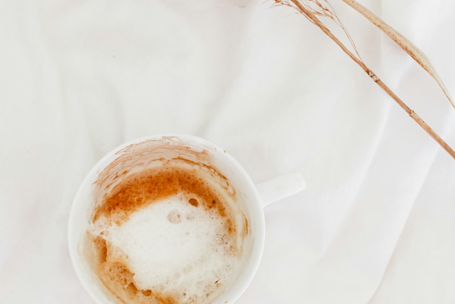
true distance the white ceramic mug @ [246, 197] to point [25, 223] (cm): 11.1
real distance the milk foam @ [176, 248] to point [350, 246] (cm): 8.9
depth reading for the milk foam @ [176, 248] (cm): 37.2
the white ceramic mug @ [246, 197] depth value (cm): 34.6
